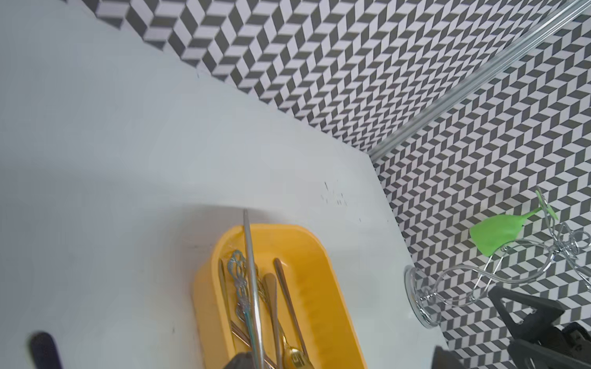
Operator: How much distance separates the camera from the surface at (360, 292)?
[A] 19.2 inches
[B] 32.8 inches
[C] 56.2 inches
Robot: [A] 19.2 inches
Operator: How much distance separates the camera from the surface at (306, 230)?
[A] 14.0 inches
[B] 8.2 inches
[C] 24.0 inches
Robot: [A] 14.0 inches
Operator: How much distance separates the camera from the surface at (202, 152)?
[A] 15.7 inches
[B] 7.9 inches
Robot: [A] 15.7 inches
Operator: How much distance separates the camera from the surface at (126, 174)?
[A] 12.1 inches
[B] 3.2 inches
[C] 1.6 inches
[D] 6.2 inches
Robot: [A] 12.1 inches
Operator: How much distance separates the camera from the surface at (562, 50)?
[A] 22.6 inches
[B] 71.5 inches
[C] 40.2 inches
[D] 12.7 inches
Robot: [A] 22.6 inches
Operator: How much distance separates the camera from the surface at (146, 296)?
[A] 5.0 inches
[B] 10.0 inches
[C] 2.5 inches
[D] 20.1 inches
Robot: [B] 10.0 inches
